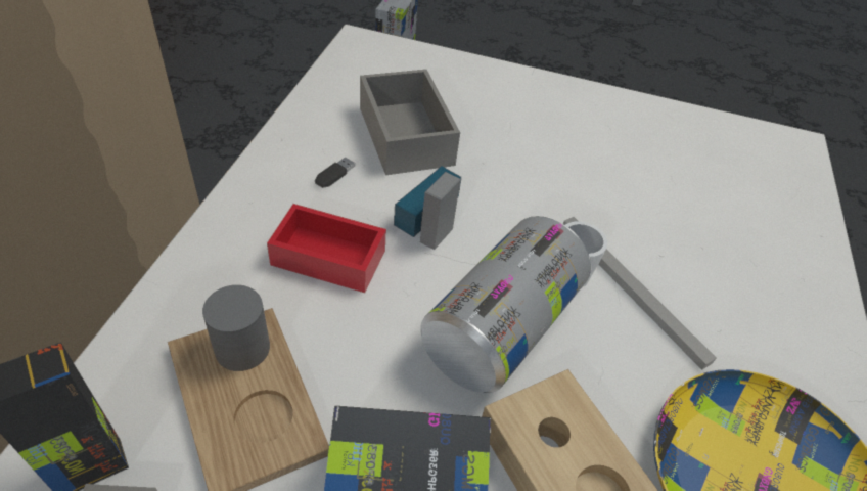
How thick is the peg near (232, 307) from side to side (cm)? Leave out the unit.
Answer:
3.6
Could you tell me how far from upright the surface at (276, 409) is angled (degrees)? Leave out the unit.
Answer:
90
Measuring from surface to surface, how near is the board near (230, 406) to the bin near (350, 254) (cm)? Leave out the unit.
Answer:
4.1
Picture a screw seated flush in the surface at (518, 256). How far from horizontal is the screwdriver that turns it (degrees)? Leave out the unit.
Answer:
80
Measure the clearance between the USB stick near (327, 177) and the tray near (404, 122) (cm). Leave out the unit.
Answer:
2.4
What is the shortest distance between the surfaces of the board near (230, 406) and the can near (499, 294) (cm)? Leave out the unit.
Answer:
8.0
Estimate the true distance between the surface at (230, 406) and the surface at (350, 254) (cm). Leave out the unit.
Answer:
14.9
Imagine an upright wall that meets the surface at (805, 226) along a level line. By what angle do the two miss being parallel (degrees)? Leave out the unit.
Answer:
90
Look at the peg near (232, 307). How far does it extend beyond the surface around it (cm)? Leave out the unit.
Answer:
4.5
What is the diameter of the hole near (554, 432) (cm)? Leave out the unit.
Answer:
2.0
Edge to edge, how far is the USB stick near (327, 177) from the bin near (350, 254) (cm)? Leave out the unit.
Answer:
4.7
